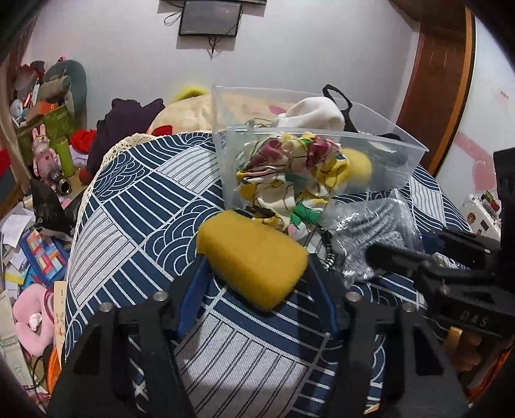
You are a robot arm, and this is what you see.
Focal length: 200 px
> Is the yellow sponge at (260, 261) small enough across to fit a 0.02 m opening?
No
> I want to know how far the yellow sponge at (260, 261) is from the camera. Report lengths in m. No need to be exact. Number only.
0.10
